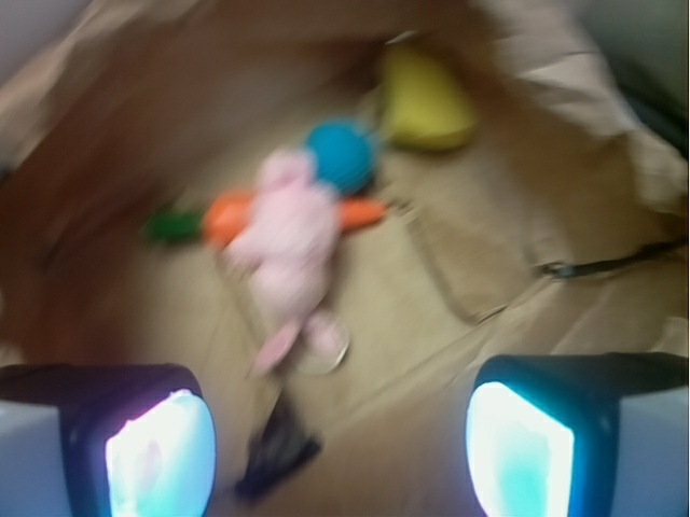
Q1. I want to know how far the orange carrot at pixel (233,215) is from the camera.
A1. 18 cm

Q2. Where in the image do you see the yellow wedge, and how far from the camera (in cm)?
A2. (425,102), 18 cm

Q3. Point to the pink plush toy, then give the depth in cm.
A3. (289,242), 15 cm

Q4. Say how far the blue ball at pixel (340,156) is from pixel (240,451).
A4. 16 cm

